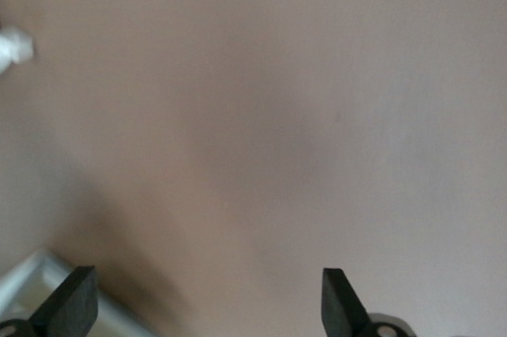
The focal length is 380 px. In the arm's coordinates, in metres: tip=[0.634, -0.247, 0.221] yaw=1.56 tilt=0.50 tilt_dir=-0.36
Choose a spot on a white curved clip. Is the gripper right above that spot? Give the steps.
White curved clip: at (11, 45)
Where the gripper would land: (265, 84)
Gap right in the picture ~ -0.240 m
Gap up in the picture ~ 0.032 m
Picture right, in the arm's axes = (cos(yaw), sin(yaw)) = (cos(1.56), sin(1.56)) = (0.011, 1.000)
Picture up, in the arm's axes = (-sin(yaw), cos(yaw)) = (-1.000, 0.011)
Move = gap right * picture right + gap up * picture up = -0.240 * (0.011, 1.000) + 0.032 * (-1.000, 0.011) = (-0.035, -0.240) m
New position = tip + move = (0.634, -0.247) + (-0.035, -0.240) = (0.599, -0.487) m
Distance to move = sqrt((-0.035)**2 + (-0.240)**2) = 0.243 m
Lined up (within 0.02 m)? 0.243 >= 0.02, so no
